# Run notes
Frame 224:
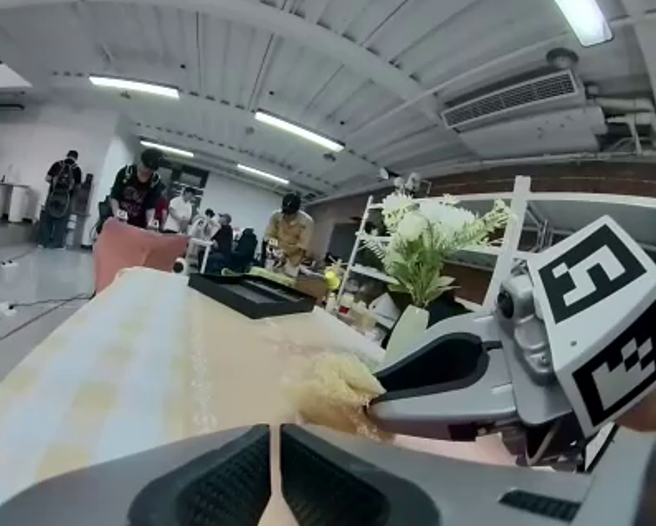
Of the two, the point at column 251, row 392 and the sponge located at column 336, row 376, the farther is the point at column 251, row 392.
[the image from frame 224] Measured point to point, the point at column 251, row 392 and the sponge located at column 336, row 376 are 117 millimeters apart.
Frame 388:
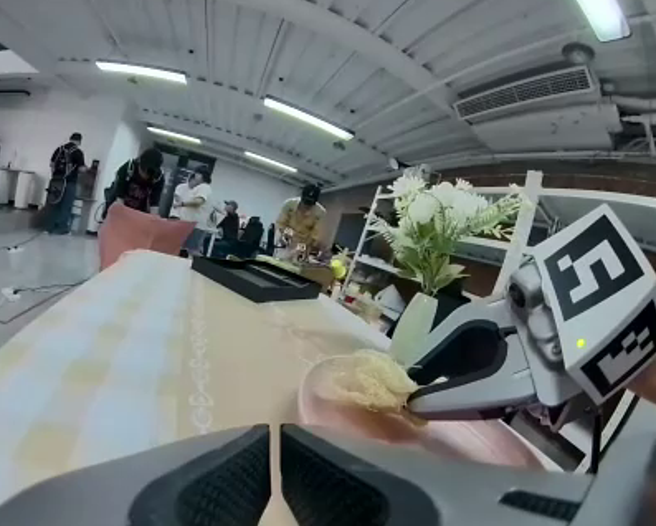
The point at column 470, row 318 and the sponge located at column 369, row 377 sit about 99 millimeters from each other.
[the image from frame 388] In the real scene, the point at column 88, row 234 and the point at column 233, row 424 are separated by 5363 millimeters, point to point.
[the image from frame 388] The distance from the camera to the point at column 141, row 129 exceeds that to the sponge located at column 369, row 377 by 3957 millimeters.
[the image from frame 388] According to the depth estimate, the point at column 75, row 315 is 173 millimeters from the camera.
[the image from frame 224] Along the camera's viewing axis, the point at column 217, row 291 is 504 millimeters out.
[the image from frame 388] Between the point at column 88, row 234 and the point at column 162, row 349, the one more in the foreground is the point at column 162, row 349.
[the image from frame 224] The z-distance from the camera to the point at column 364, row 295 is 3170 millimeters.
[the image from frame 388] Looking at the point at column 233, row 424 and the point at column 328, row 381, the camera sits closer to the point at column 233, row 424.
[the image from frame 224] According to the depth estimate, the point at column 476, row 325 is 181 millimeters from the camera.
